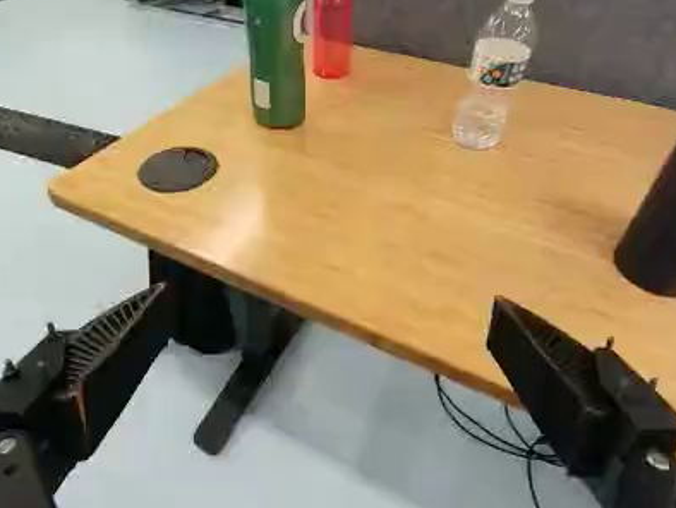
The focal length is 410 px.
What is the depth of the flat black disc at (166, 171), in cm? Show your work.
Real size ≈ 9.4 cm
Endpoints: (137, 176), (217, 163)
Apparent size = sqrt((217 - 137)^2 + (176 - 163)^2) = 81 px
Depth = focal length * real size / apparent size = 410 * 9.4 / 81 = 47.6 cm
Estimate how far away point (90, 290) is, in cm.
121.4
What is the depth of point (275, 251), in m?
0.404
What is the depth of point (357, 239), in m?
0.420
